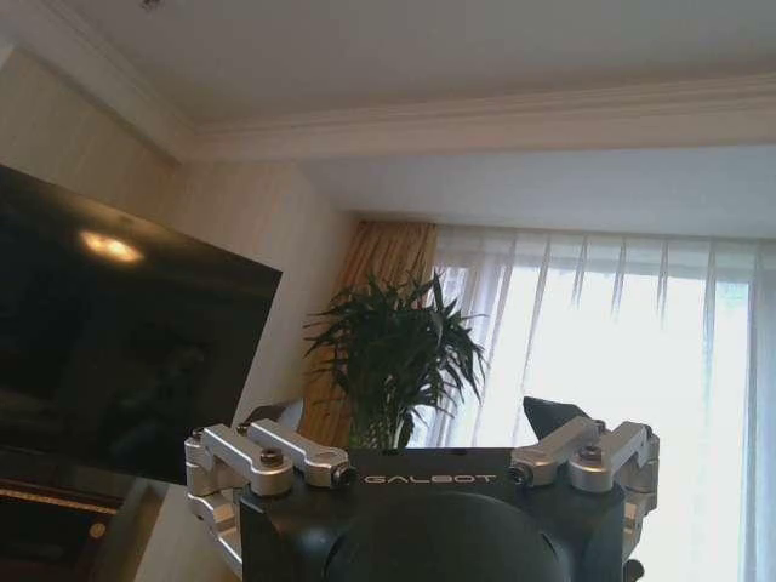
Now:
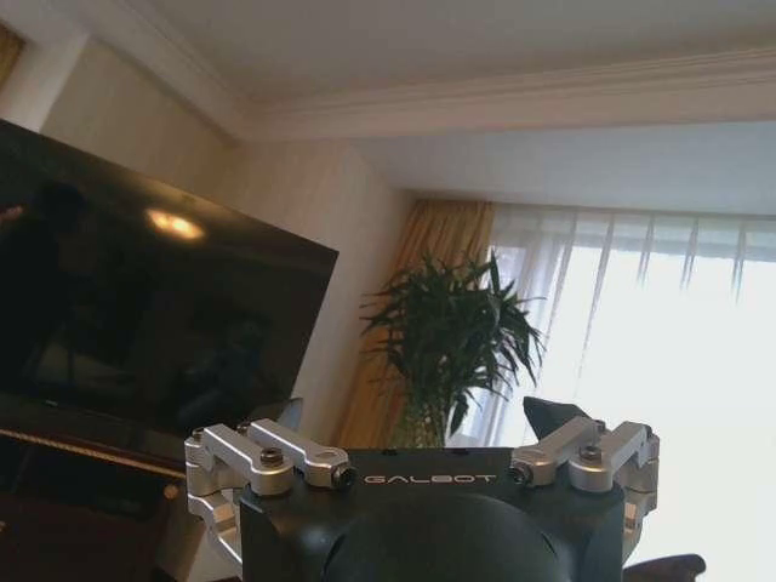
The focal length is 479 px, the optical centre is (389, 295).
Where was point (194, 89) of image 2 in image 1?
[131, 106]
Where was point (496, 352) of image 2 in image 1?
[441, 369]
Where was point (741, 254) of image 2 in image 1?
[665, 271]
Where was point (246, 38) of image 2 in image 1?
[186, 57]
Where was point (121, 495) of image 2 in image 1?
[39, 537]
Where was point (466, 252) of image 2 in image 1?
[410, 272]
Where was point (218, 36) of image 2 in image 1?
[157, 54]
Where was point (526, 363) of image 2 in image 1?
[471, 380]
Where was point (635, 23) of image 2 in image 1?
[561, 56]
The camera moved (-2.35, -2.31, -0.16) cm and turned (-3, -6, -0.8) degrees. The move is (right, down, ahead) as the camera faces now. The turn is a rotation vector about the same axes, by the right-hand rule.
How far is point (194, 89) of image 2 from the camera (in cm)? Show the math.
Match in image 1: (131, 106)
Lens distortion: small
Corrected for the turn = (131, 106) rotated by (3, 6, 0.8) degrees = (190, 83)
Disparity in y = 83 − 89 = -6 px, too small to triangulate
Estimated depth ≈ 243.1 cm
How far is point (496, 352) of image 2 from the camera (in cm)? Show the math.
Match in image 1: (441, 369)
Lens distortion: small
Corrected for the turn = (441, 369) rotated by (3, 6, 0.8) degrees = (491, 346)
Disparity in y = 346 − 352 = -6 px, too small to triangulate
Estimated depth ≈ 188.4 cm
